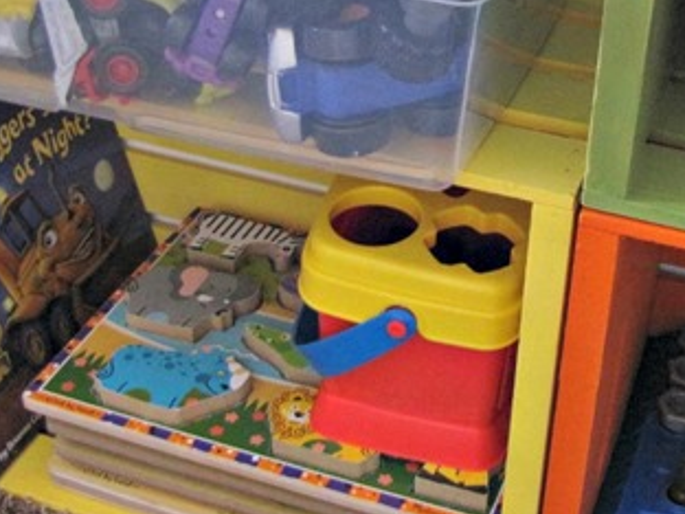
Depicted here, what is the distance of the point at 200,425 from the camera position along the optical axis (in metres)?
1.04

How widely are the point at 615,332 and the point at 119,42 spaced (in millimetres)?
380

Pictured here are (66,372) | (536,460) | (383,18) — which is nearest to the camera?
(383,18)

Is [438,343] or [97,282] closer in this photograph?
[438,343]

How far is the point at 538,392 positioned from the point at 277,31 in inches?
11.5

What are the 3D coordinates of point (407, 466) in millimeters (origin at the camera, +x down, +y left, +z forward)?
(164, -52, 994)

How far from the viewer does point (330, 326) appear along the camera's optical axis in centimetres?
94

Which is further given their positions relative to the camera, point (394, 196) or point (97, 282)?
point (97, 282)

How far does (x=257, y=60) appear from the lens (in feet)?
2.56

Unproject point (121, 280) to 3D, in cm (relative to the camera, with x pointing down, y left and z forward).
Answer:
(2, 21, 126)

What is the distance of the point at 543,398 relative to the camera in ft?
2.73

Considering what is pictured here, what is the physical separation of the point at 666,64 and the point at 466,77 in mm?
166

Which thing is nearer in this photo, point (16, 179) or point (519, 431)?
point (519, 431)

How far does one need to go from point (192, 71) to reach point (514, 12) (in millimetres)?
213

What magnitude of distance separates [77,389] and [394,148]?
425mm

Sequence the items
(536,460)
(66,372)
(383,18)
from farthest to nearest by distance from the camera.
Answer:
(66,372) → (536,460) → (383,18)

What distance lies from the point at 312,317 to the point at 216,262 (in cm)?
21

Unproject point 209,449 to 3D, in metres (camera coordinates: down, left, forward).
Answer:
(0.15, 0.10, 1.02)

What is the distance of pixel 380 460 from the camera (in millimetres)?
995

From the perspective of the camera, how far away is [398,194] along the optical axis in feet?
3.04

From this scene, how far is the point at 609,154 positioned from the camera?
0.72 metres

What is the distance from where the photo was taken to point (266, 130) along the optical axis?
31.2 inches

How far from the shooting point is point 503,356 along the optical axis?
0.91 metres
